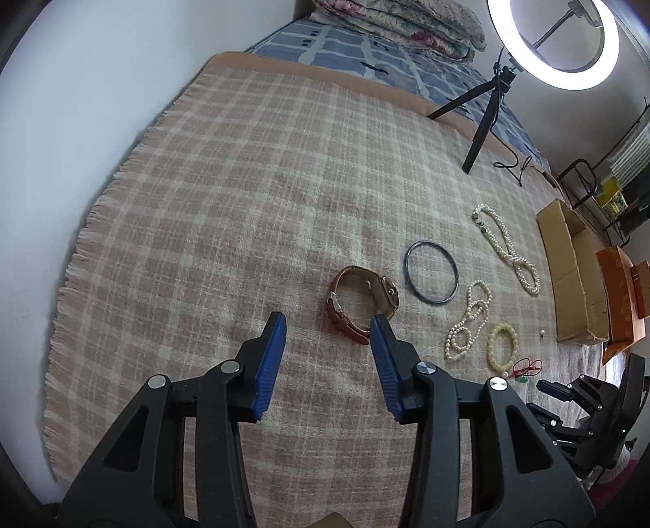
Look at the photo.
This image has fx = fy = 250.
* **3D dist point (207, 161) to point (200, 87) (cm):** 19.2
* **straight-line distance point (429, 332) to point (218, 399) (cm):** 20.3
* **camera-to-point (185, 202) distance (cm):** 21.1
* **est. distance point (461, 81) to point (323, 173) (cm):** 90.0
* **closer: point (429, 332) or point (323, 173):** point (429, 332)
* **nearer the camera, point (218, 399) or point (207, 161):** point (218, 399)
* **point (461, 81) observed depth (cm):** 68.8
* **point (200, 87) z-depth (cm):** 29.6
